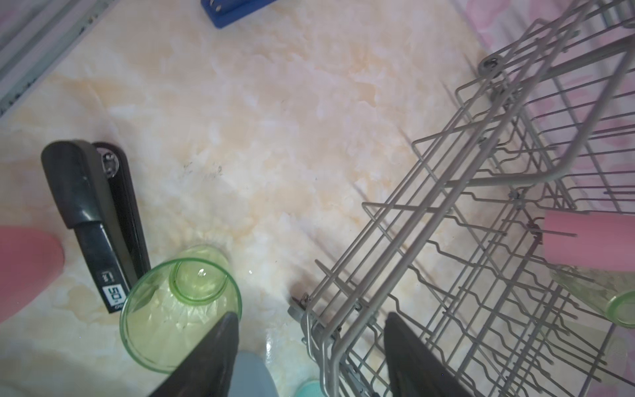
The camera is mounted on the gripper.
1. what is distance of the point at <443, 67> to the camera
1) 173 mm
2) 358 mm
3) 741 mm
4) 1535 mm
2)
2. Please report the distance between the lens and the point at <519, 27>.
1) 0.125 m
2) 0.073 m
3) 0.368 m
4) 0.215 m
3)
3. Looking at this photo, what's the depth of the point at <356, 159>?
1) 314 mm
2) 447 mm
1)
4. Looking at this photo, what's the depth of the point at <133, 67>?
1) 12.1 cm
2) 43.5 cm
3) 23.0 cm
3)
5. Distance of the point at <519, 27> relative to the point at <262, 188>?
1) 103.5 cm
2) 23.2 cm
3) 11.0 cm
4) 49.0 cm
4)
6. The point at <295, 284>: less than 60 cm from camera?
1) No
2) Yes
2)
